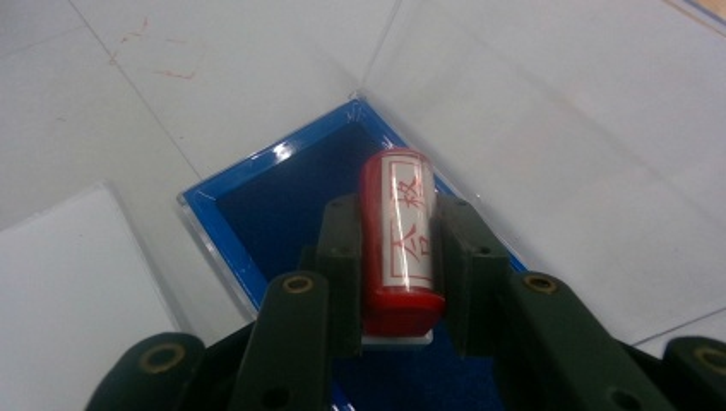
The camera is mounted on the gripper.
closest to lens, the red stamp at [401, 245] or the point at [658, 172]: the red stamp at [401, 245]
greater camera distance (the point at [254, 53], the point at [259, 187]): the point at [254, 53]
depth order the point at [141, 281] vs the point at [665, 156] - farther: the point at [665, 156]
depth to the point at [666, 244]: 0.16 m
